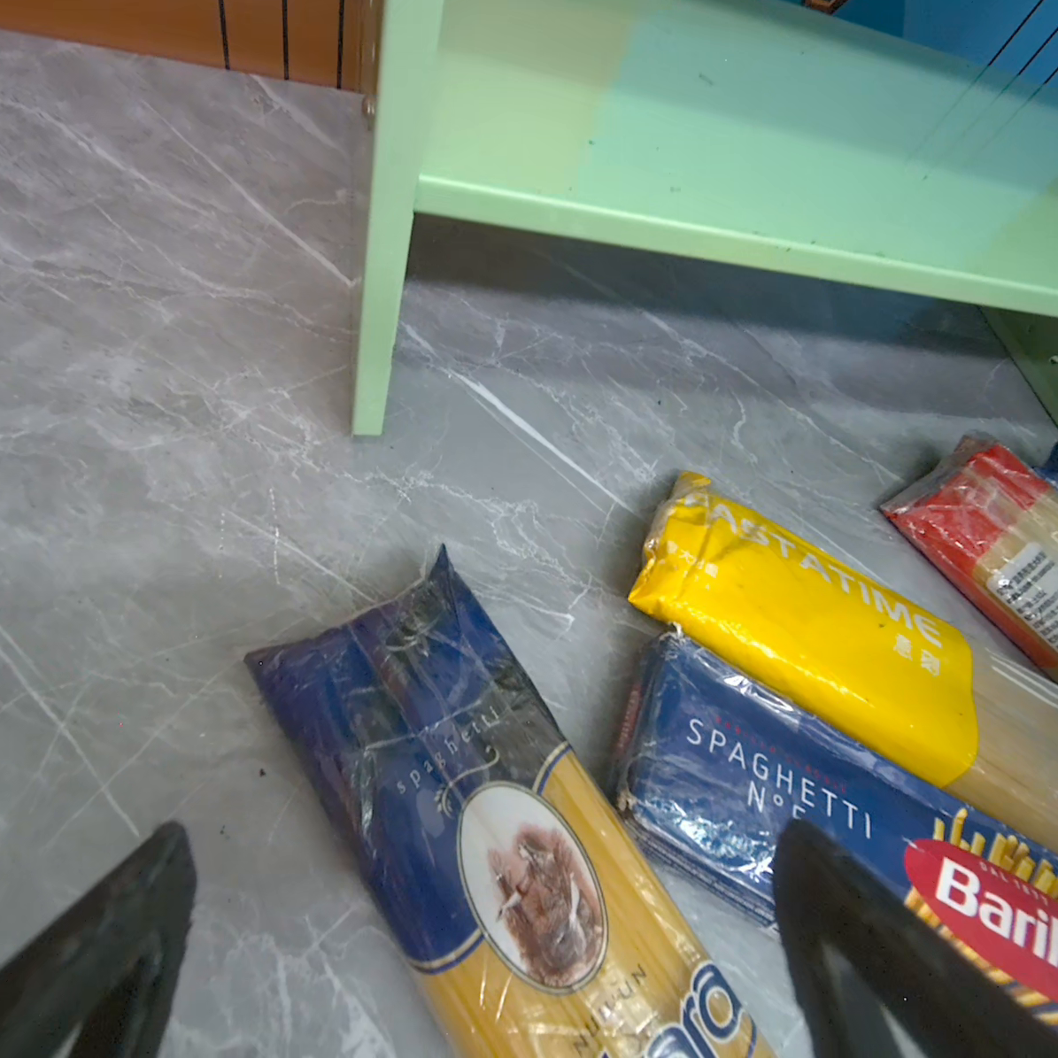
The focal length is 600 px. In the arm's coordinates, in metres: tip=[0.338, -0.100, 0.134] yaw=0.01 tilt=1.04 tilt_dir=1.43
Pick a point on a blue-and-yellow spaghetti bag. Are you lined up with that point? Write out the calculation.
Blue-and-yellow spaghetti bag: pixel (557, 956)
Going straight down, the gripper lands at: (397, 885)
Gap right in the image: about 0.048 m
Gap up in the image: about -0.017 m
Image right, in the arm's axes = (cos(yaw), sin(yaw)) = (cos(0.01), sin(0.01)) = (1.000, 0.010)
Image up, in the arm's axes = (-sin(yaw), cos(yaw)) = (-0.010, 1.000)
Move = gap right * image right + gap up * image up = 0.048 * (1.000, 0.010) + (-0.017) * (-0.010, 1.000) = (0.048, -0.017) m
Target = tip + move = (0.338, -0.100) + (0.048, -0.017) = (0.386, -0.117) m
Distance to move = sqrt(0.048^2 + (-0.017)^2) = 0.051 m
Lined up (within 0.02 m)? 0.051 >= 0.02, so no
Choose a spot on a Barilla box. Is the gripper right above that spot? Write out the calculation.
Barilla box: pixel (734, 764)
Going straight down, the gripper lands at: (397, 885)
Gap right in the image: about 0.114 m
Gap up in the image: about 0.033 m
Image right, in the arm's axes = (cos(yaw), sin(yaw)) = (cos(0.01), sin(0.01)) = (1.000, 0.010)
Image up, in the arm's axes = (-sin(yaw), cos(yaw)) = (-0.010, 1.000)
Move = gap right * image right + gap up * image up = 0.114 * (1.000, 0.010) + 0.033 * (-0.010, 1.000) = (0.114, 0.034) m
Target = tip + move = (0.338, -0.100) + (0.114, 0.034) = (0.452, -0.066) m
Distance to move = sqrt(0.114^2 + 0.034^2) = 0.119 m
Lined up (within 0.02 m)? 0.119 >= 0.02, so no
